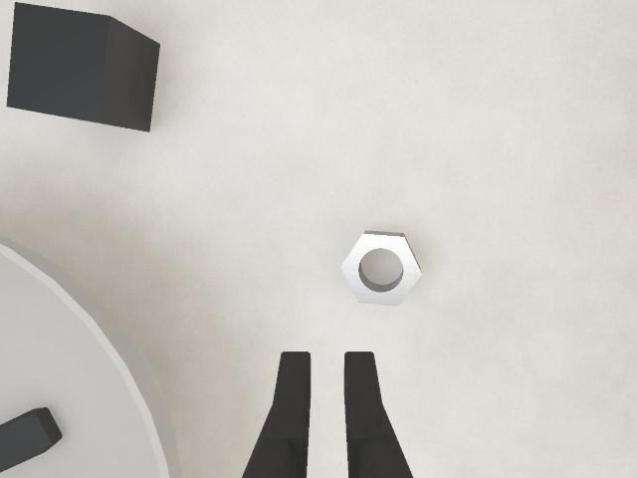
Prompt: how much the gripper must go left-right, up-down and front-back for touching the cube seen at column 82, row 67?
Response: 3.2 in to the left, 3.0 in up, 2.6 in forward

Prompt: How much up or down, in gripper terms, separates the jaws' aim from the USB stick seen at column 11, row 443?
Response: 3.1 in down

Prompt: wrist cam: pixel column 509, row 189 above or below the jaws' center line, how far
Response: 1.3 in up

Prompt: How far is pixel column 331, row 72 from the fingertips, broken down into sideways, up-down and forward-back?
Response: 0.1 in to the right, 2.9 in up, 3.5 in forward

